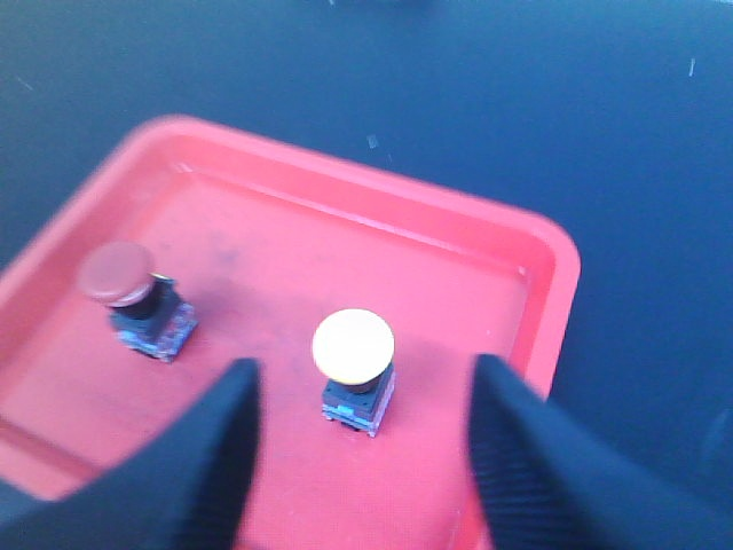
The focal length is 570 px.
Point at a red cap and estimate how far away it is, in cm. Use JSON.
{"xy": [116, 277], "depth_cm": 30.3}
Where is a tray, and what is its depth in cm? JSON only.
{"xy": [276, 235], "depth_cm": 41.5}
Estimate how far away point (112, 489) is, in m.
0.071
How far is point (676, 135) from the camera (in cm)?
46.2
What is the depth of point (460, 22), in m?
0.575
